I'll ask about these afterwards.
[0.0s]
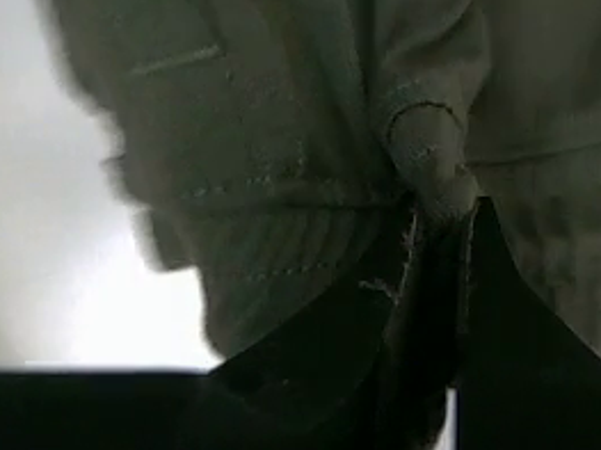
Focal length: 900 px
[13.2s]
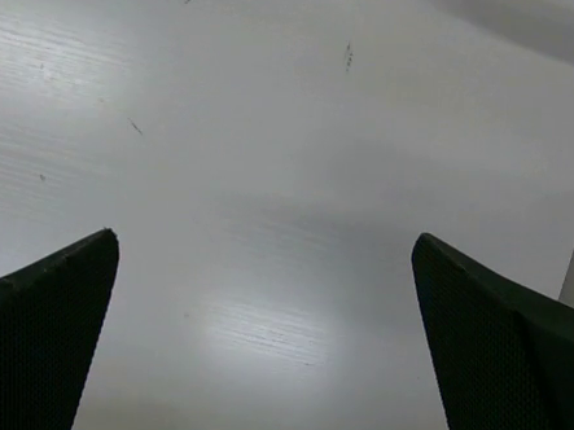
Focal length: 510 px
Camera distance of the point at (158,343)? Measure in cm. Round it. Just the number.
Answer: 39
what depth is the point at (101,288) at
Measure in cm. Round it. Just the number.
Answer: 14
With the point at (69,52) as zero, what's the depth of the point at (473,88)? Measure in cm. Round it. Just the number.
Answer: 6
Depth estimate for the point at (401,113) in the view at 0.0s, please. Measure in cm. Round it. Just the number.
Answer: 17
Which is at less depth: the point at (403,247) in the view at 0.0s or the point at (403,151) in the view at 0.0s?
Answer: point at (403,247) in the view at 0.0s
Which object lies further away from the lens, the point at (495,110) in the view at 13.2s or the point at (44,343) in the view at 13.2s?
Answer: point at (495,110) in the view at 13.2s
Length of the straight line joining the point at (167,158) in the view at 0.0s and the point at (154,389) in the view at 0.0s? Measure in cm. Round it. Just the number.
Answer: 15
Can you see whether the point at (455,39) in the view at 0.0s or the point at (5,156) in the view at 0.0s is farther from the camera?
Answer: point at (5,156) in the view at 0.0s
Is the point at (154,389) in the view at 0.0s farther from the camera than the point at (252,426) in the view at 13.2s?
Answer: No.
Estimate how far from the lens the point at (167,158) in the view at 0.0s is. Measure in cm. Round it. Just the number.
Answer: 19
